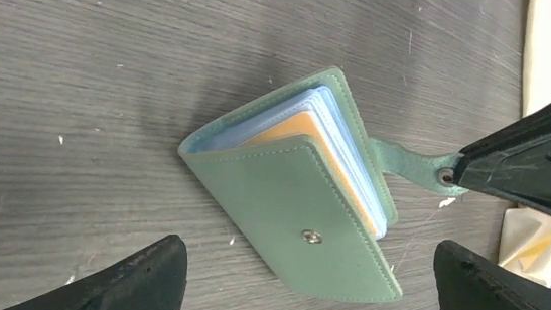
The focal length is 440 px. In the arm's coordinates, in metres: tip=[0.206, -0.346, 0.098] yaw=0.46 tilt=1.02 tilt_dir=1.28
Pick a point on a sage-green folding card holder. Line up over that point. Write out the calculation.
Sage-green folding card holder: pixel (270, 180)
Spot straight below the gripper: (179, 213)
Gap right in the picture ~ 0.015 m
Gap up in the picture ~ 0.018 m
Picture right, in the arm's axes = (cos(yaw), sin(yaw)) = (cos(0.46), sin(0.46)) = (0.896, 0.444)
Picture up, in the arm's axes = (-sin(yaw), cos(yaw)) = (-0.444, 0.896)
Move = gap right * picture right + gap up * picture up = 0.015 * (0.896, 0.444) + 0.018 * (-0.444, 0.896) = (0.005, 0.023) m
Goal = tip + move = (0.206, -0.346) + (0.005, 0.023) = (0.211, -0.323) m
Distance to move = sqrt(0.005**2 + 0.023**2) = 0.024 m
Lined up already (within 0.02 m)? 0.024 >= 0.02, so no
